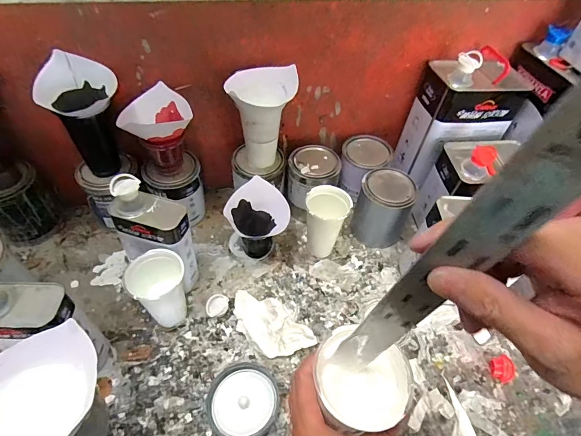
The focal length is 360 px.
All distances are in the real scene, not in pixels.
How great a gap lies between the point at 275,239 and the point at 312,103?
287 mm

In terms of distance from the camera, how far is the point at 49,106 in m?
0.552

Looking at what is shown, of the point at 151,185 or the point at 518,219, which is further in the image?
the point at 151,185

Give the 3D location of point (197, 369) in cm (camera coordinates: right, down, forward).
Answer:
(-15.0, 24.4, 58.2)

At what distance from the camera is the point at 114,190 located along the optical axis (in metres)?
0.528

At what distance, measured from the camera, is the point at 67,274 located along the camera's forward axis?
0.680 m

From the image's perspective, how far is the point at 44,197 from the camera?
697mm

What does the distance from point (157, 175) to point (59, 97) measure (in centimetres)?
19.2

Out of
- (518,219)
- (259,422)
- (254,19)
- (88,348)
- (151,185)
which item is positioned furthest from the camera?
(151,185)

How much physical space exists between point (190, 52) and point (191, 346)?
0.490m

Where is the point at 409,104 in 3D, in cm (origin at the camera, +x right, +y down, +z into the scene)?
(24.9, -23.7, 75.8)

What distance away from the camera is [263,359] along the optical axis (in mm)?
594

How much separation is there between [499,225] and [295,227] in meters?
0.644

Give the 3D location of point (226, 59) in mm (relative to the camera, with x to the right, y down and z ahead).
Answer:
(-111, -273, 627)

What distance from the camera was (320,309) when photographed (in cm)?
65.9

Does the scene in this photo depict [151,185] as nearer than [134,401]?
No

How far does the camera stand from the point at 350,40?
0.644 metres

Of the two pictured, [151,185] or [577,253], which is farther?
[151,185]

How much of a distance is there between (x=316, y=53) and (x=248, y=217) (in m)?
0.323

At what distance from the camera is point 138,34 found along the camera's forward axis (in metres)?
0.562

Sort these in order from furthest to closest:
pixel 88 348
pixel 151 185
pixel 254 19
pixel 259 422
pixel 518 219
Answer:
pixel 151 185 → pixel 254 19 → pixel 259 422 → pixel 88 348 → pixel 518 219

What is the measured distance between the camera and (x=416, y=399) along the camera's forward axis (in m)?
0.572

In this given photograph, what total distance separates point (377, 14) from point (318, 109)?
0.196m
